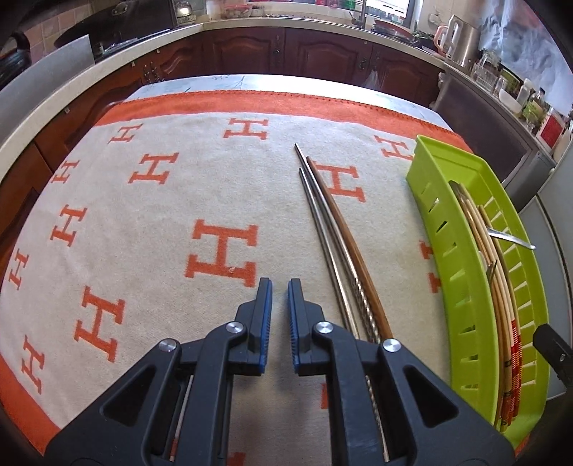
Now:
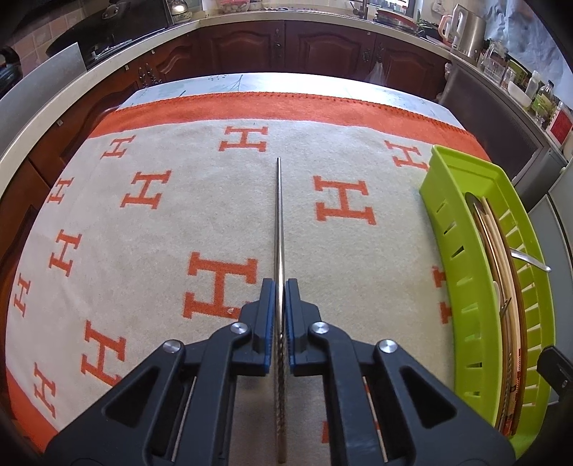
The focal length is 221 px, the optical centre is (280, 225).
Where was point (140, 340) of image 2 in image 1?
[140, 300]
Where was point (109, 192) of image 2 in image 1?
[116, 171]
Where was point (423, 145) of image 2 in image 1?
[410, 141]
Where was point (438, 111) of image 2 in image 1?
[427, 114]
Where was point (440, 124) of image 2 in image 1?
[428, 125]
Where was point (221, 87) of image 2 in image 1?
[224, 85]
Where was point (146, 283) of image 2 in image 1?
[150, 247]
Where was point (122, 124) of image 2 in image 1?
[129, 114]
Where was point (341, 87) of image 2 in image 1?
[336, 89]
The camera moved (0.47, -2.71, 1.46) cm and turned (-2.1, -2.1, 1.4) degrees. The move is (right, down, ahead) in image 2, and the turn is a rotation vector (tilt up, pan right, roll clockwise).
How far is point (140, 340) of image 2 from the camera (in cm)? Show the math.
Same point in image 1: (140, 300)
Lens distortion: too large to triangulate
Estimated depth ≈ 10.7 cm
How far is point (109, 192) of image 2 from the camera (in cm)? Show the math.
Same point in image 1: (116, 171)
Lens distortion: too large to triangulate
Estimated depth ≈ 17.2 cm
